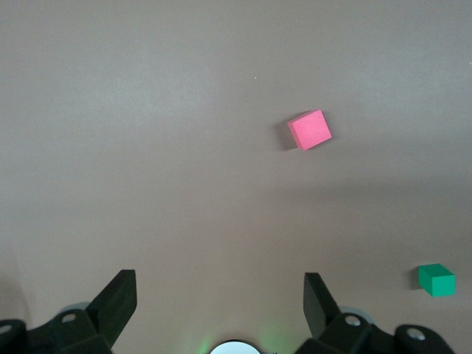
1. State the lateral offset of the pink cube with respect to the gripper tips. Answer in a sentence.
My estimate is 14.4 centimeters to the right.
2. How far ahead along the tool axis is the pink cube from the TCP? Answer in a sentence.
The pink cube is 39.6 centimeters ahead.
